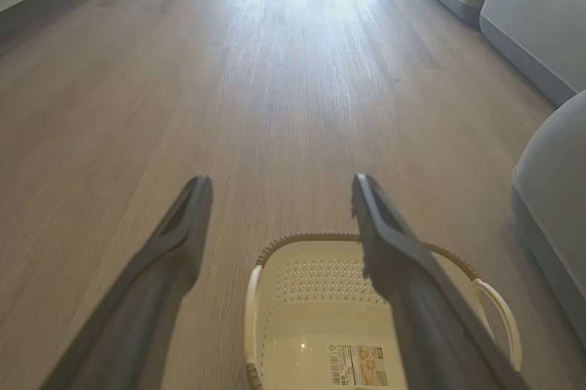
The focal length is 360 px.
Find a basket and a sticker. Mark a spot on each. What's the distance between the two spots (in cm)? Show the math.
Basket: pixel (319, 341), depth ~ 51.9 cm
Sticker: pixel (355, 360), depth ~ 50.3 cm
Gap across the image ~ 5.2 cm
Depth gap = 51.9 - 50.3 = 1.6 cm
Total distance = sqrt(gap across the image**2 + depth gap**2) = sqrt(5.2**2 + 1.6**2) = 5.4 cm
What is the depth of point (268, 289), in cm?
49.4
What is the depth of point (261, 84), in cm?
112.5
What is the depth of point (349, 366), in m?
0.50
